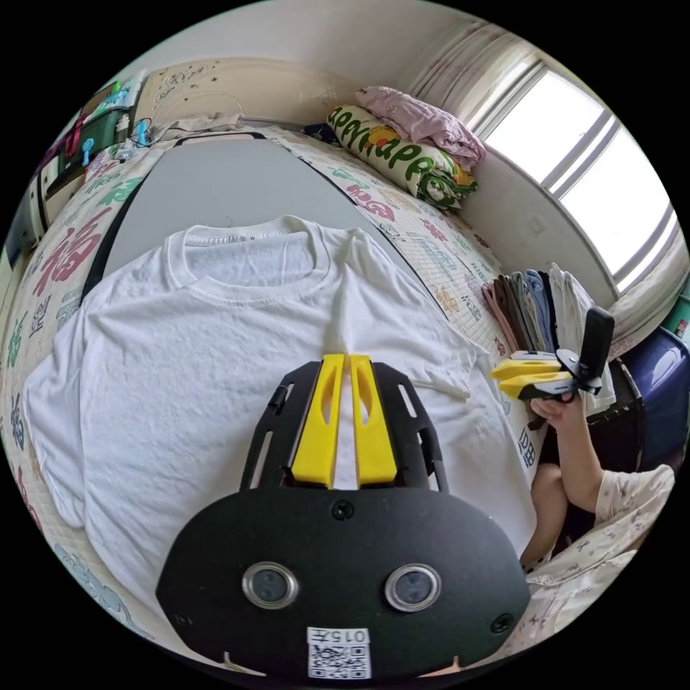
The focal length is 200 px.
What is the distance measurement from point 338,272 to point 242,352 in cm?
21.9

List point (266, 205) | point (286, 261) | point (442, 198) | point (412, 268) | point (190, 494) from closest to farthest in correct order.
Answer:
1. point (190, 494)
2. point (286, 261)
3. point (266, 205)
4. point (412, 268)
5. point (442, 198)

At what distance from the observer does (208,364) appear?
0.209m

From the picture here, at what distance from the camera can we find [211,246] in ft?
0.866

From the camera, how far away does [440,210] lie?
4.300ft

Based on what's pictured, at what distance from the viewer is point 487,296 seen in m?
0.688

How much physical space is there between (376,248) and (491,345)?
469mm

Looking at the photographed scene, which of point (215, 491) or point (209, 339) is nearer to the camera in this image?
point (215, 491)

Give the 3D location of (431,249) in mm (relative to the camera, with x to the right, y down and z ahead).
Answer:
(325, -397, 680)

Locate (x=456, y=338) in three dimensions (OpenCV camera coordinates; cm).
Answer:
(23.6, -2.9, 39.8)

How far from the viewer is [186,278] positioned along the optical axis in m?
0.230

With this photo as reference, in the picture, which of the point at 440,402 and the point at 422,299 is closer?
the point at 440,402

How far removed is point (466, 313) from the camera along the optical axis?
1.805ft

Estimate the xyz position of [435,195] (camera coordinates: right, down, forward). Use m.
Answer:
(0.659, -1.172, 1.160)

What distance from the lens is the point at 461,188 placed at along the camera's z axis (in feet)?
3.865

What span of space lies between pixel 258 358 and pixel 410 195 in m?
1.496

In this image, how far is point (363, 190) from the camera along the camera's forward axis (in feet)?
2.363

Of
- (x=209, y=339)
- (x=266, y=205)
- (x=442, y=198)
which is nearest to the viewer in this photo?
(x=209, y=339)

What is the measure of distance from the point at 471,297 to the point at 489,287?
6.70 inches

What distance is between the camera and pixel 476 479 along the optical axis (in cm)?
28.9

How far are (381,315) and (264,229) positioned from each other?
0.895 ft

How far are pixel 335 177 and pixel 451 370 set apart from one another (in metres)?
0.905
